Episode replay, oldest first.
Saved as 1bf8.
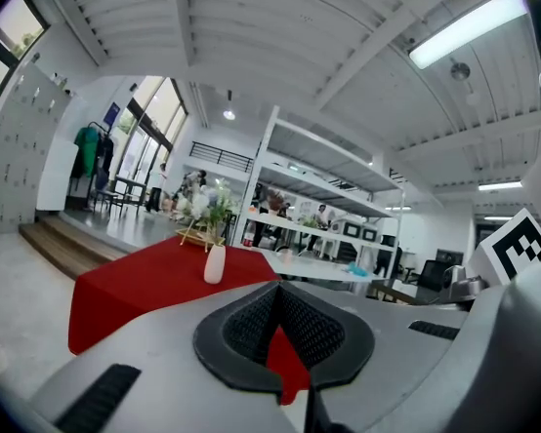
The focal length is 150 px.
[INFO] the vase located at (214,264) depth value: 43.8 centimeters
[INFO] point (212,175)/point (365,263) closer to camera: point (365,263)
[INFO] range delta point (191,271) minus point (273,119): -62.9 centimeters
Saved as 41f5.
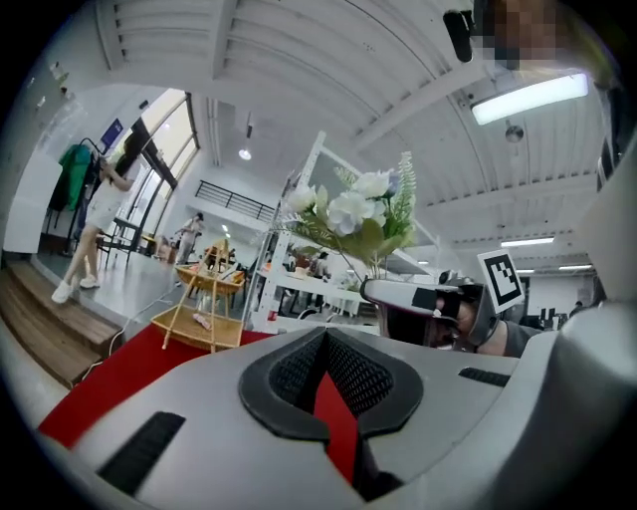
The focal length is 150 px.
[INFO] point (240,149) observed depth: 450.6 centimeters
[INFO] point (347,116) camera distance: 136.3 centimeters
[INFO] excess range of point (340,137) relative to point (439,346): 151.8 centimeters
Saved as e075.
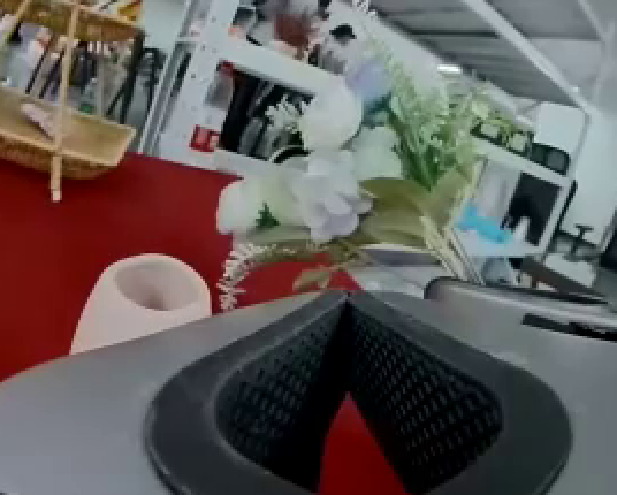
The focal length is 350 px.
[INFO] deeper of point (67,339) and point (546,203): point (546,203)
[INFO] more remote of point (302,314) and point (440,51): point (440,51)
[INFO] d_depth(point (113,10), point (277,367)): 24.9 centimeters
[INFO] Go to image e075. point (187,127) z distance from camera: 64.6 centimeters
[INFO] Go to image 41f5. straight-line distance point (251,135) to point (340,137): 397.2 centimeters
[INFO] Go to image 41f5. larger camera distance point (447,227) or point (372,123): point (447,227)
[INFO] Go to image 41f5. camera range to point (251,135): 376.9 centimeters
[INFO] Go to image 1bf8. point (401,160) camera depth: 223.1 centimeters
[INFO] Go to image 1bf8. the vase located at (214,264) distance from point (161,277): 16.7 centimeters
